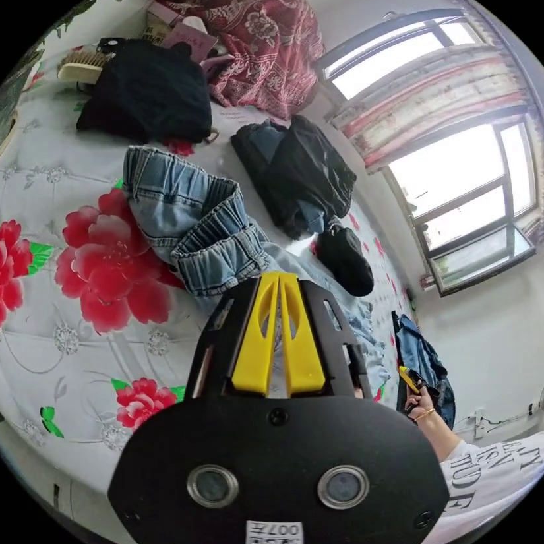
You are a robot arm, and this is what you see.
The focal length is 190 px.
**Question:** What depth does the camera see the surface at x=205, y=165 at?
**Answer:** approximately 0.34 m

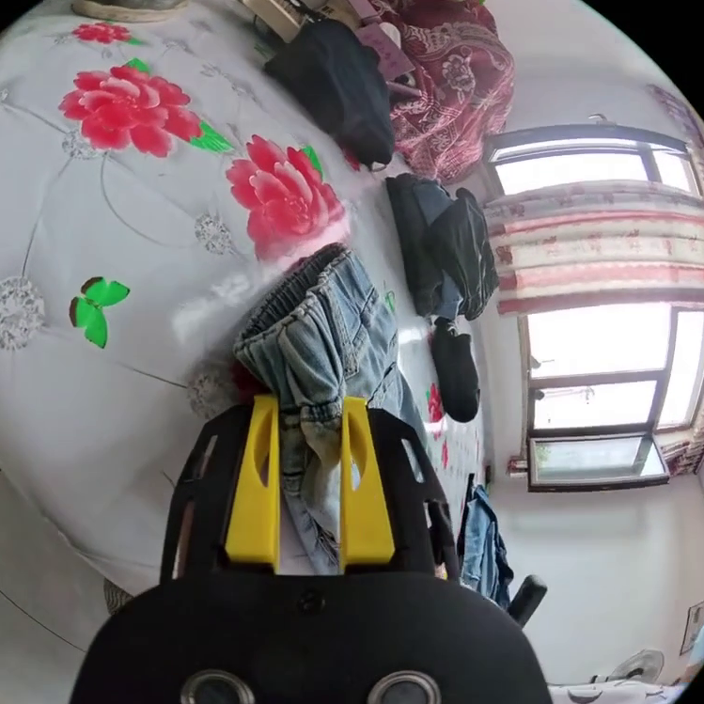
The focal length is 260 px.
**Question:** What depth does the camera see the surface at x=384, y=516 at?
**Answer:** approximately 0.07 m

